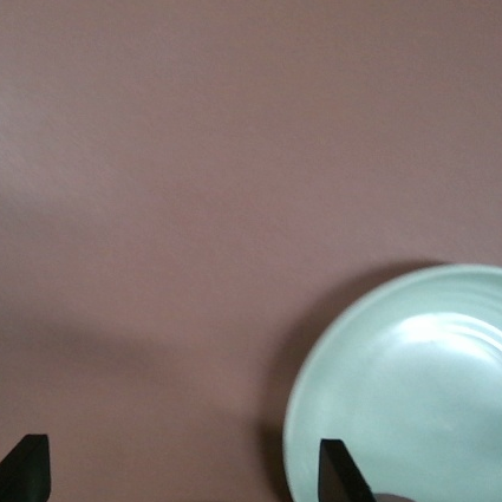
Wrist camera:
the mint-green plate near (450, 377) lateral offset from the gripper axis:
Right: 0.152 m.
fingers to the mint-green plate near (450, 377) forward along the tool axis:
0.109 m.
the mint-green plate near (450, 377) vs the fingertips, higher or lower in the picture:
Higher.
